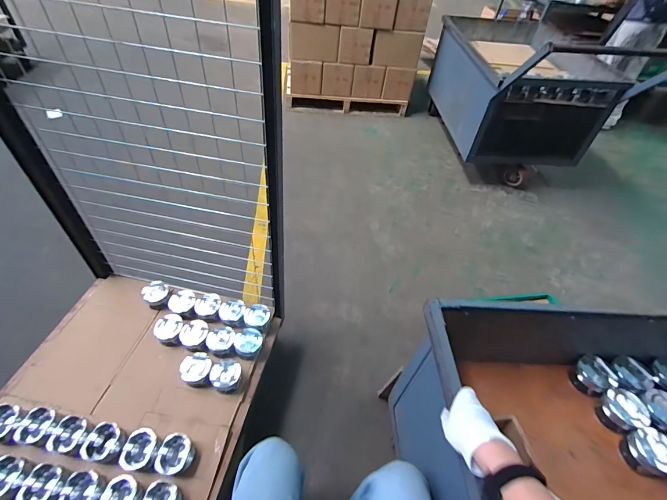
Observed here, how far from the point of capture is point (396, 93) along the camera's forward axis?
2.56m

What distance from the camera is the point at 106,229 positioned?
1.16 m

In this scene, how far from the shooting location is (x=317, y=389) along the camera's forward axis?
1.24 meters

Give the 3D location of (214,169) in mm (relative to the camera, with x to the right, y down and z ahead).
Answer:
(-298, -203, 853)

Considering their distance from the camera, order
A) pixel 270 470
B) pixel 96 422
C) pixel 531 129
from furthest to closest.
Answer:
pixel 531 129
pixel 96 422
pixel 270 470

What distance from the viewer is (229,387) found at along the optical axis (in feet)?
3.17

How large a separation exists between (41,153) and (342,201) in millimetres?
1286

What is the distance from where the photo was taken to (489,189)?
6.899 feet

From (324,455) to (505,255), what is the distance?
1.22 metres

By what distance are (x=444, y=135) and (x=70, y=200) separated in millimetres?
2258

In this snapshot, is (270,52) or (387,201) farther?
(387,201)

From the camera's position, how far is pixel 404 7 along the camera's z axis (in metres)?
2.18

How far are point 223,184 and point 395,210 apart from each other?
46.61 inches

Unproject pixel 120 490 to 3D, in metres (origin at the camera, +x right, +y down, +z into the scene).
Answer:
(-0.491, 0.555, 0.783)

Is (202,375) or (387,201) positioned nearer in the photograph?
(202,375)

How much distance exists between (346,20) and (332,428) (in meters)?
2.39

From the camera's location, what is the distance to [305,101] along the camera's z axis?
2.63 meters

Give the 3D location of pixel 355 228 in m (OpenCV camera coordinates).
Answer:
(0.112, -0.110, 1.754)

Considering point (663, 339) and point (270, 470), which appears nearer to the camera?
point (270, 470)

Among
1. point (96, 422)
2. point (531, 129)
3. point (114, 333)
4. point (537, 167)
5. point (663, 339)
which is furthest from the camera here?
point (537, 167)

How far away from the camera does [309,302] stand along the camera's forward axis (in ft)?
4.83

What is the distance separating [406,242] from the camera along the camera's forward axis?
1.72 metres

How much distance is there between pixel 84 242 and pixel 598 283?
2153mm
